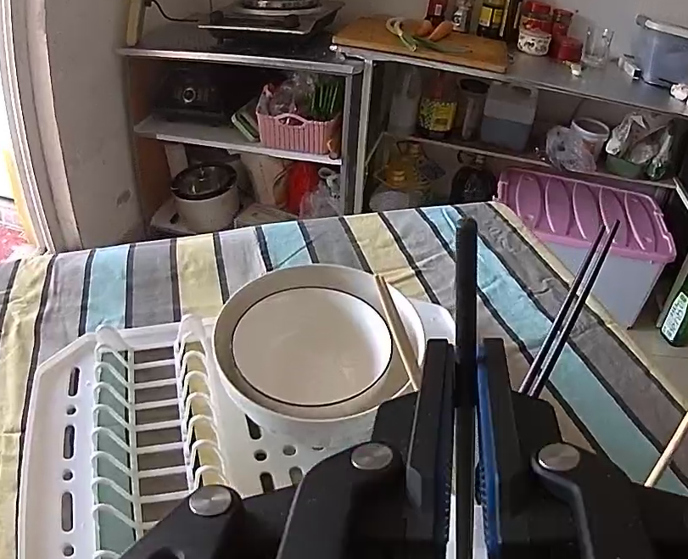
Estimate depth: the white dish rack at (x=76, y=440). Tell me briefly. Depth: 37.1 centimetres.
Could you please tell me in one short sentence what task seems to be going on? The gripper seems to be handling chopsticks near a dish rack.
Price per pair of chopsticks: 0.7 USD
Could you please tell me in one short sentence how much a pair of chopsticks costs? A pair of chopsticks costs 0.7 USD.
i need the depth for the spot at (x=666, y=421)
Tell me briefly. The spot at (x=666, y=421) sits about 39.4 centimetres away.
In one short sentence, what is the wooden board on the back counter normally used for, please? It is normally used for cutting and chopping food.
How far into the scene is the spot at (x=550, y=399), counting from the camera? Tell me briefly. Depth: 42.8 centimetres.
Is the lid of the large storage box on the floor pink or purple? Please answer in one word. Yes
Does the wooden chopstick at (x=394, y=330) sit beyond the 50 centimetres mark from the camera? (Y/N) N
